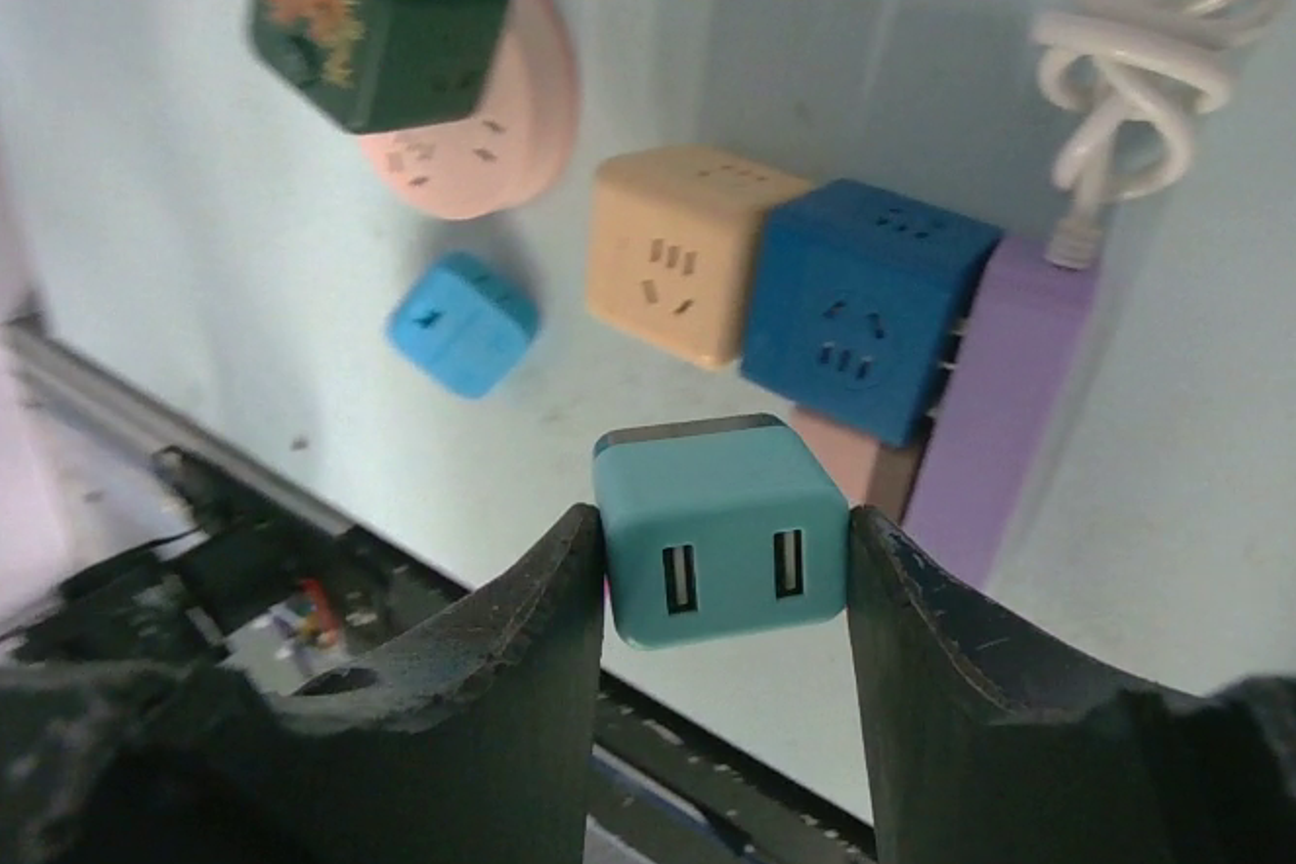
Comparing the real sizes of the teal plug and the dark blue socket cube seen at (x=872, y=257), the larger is the dark blue socket cube.
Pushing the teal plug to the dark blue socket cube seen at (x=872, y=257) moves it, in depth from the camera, farther
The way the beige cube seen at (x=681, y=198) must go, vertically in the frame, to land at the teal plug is down.
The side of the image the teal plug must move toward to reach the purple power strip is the right.
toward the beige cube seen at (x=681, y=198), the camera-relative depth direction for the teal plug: farther
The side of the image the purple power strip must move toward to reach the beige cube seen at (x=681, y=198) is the left.
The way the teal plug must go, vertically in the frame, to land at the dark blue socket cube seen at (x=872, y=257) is up.
